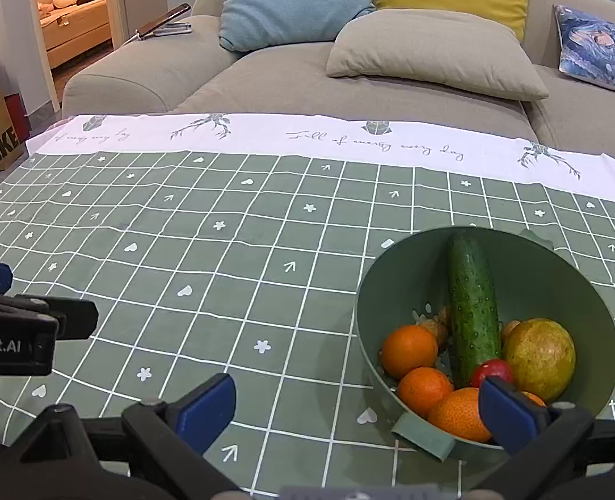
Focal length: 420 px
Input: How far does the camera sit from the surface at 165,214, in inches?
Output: 20.0 in.
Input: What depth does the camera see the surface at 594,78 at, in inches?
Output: 33.7 in.
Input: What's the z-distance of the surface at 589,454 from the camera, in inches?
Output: 2.6 in.
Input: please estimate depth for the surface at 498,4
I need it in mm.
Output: 964 mm.
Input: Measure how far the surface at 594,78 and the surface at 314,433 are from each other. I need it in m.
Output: 1.098 m.
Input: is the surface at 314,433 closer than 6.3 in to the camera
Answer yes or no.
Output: No.
